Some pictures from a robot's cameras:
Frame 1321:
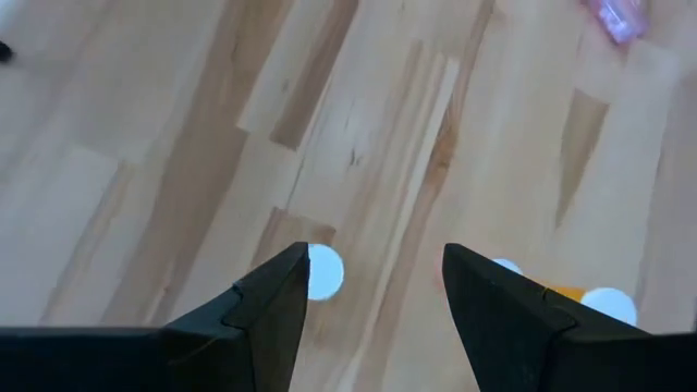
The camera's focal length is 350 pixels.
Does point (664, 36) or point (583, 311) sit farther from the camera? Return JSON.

{"value": "point (664, 36)"}

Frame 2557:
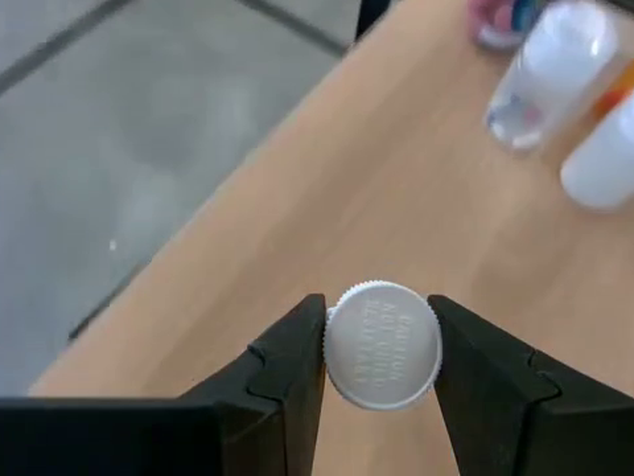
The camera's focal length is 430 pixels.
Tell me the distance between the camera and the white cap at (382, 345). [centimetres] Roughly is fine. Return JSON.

{"value_cm": 9}

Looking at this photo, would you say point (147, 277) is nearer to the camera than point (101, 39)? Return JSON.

{"value": true}

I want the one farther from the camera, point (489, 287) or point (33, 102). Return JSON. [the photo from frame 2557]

{"value": "point (33, 102)"}

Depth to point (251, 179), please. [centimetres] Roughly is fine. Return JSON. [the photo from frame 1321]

{"value_cm": 22}

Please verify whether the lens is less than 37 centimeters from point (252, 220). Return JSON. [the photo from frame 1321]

{"value": true}

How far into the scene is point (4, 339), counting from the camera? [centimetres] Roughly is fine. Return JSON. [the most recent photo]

{"value_cm": 114}

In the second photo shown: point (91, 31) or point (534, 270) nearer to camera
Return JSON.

{"value": "point (534, 270)"}

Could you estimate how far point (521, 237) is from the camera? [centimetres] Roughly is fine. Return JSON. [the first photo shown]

{"value_cm": 25}

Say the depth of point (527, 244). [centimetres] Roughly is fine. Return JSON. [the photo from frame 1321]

{"value_cm": 25}

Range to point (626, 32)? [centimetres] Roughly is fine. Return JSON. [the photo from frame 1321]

{"value_cm": 28}

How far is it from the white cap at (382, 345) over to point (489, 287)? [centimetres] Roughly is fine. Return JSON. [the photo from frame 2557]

{"value_cm": 11}

